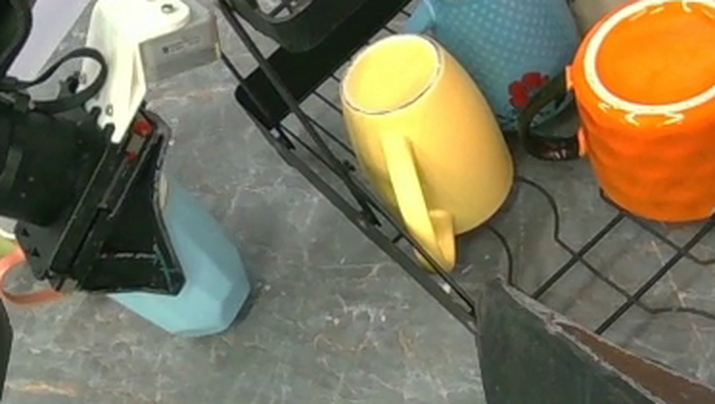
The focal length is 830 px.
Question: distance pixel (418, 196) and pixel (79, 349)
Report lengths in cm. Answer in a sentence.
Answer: A string stretched from pixel (418, 196) to pixel (79, 349) would measure 31 cm.

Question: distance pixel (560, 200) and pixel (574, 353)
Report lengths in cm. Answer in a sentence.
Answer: A string stretched from pixel (560, 200) to pixel (574, 353) would measure 40 cm.

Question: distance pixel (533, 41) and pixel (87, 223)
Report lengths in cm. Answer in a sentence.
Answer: A string stretched from pixel (533, 41) to pixel (87, 223) would measure 26 cm.

